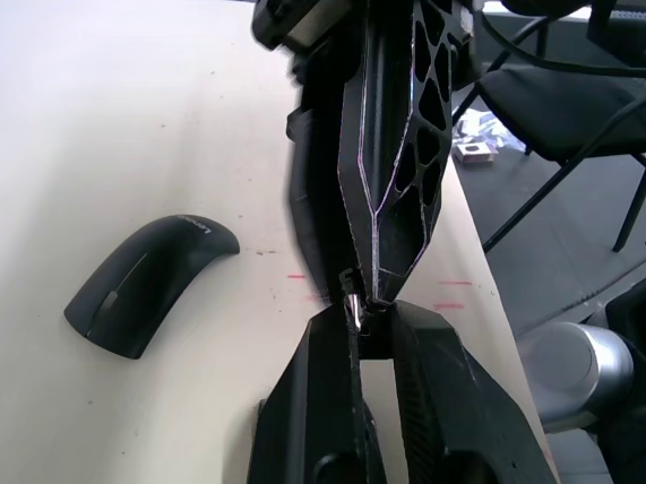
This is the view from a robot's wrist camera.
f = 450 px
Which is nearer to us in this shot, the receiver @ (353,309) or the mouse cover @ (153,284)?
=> The receiver
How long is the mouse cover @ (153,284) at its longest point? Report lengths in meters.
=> Approx. 0.099 m
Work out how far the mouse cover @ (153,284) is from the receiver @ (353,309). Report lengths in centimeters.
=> Approx. 18.6 cm
